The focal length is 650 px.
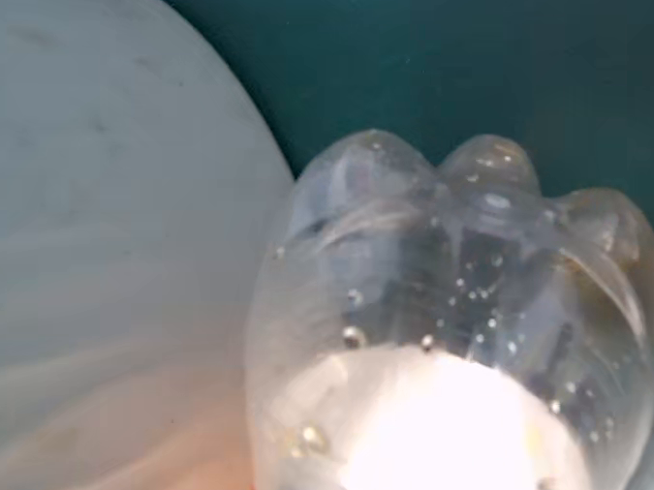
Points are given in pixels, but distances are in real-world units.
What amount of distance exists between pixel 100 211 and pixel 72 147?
0.014m

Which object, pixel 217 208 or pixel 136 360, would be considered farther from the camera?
pixel 217 208

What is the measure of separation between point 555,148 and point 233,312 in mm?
75

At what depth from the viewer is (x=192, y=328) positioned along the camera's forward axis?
0.144 meters

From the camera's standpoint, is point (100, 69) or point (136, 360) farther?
point (100, 69)

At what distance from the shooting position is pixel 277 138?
173 mm

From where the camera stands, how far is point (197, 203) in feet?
0.509

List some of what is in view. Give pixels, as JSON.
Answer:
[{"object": "bottle", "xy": [448, 377]}]

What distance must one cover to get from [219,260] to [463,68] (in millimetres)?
65

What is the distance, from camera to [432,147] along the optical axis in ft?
0.453

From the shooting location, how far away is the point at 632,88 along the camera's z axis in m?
0.104

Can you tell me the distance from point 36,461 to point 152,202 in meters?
0.050

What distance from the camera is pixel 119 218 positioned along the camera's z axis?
0.144 metres

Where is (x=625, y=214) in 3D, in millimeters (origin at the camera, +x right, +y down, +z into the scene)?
(53, -5, 108)

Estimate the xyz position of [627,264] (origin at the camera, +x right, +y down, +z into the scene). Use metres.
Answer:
(0.052, 0.003, 0.105)

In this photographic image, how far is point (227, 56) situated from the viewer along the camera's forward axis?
180mm

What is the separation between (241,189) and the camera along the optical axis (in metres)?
0.163
